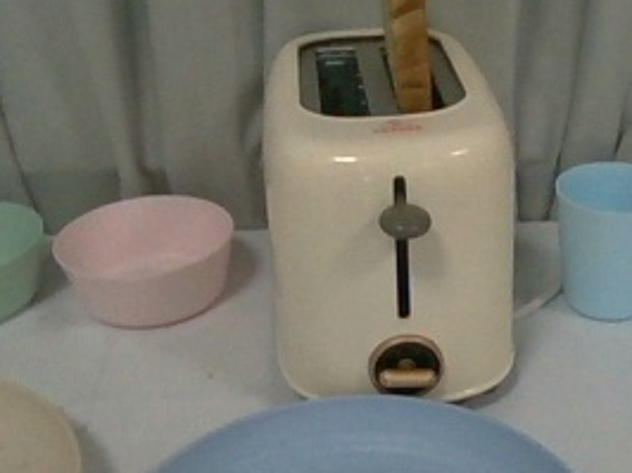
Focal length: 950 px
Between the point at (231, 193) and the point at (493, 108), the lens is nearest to the point at (493, 108).
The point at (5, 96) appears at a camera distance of 66.8 centimeters.
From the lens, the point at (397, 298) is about 47.7 centimeters away.
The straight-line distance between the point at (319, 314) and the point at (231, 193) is 22.5 centimeters.
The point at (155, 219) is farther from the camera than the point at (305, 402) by 18.9 centimeters.
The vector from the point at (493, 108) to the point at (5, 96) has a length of 35.1 centimeters.
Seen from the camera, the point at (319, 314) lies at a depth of 49.6 centimeters.
